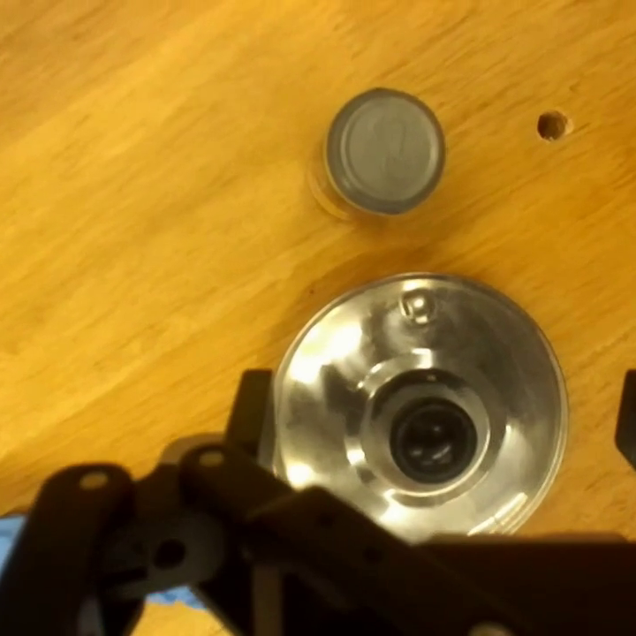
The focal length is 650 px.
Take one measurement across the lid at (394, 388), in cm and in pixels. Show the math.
Actual span ≈ 9.3 cm
Endpoints: (294, 341), (559, 465)
Span in pixels = sqrt((559 - 294)^2 + (465 - 341)^2) = 293 px
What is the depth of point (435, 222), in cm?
20.6
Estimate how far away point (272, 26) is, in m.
0.20
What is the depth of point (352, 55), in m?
0.20
